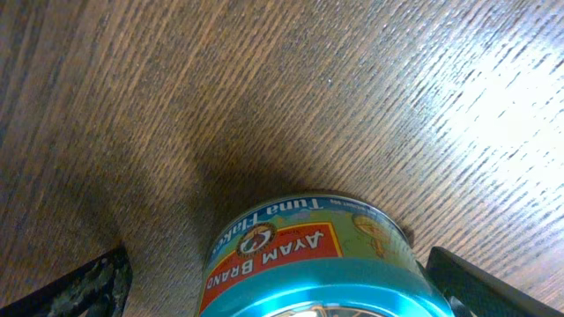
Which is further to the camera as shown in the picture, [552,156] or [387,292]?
[552,156]

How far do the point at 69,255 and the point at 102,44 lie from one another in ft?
0.236

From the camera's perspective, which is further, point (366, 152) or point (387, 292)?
point (366, 152)

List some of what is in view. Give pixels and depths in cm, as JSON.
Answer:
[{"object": "tuna can", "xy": [307, 255], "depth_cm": 6.8}]

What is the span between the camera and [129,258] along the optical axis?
0.094m

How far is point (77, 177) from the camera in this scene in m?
0.085

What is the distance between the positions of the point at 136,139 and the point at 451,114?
9.1cm

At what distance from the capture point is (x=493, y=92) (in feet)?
0.264

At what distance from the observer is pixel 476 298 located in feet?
0.214

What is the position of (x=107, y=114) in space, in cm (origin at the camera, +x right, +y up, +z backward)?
(-4.7, 1.2, -7.8)

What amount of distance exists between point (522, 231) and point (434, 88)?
66 millimetres

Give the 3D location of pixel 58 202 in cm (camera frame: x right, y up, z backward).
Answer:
(-6.8, -1.4, -8.8)

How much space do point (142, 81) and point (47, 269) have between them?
0.253 feet

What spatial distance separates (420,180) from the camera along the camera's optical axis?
0.297ft

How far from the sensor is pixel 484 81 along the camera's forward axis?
79 millimetres

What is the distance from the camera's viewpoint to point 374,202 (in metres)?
0.093

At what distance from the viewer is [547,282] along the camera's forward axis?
11.1cm
